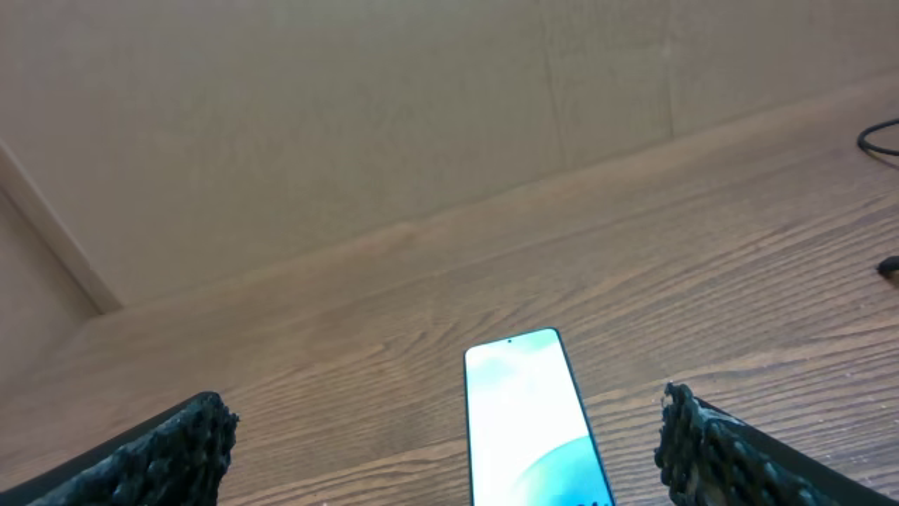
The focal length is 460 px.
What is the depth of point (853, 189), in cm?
39.8
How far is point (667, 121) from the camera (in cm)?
59.6
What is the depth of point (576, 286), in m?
0.397
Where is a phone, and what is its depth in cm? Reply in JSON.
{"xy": [535, 463], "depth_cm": 26.7}
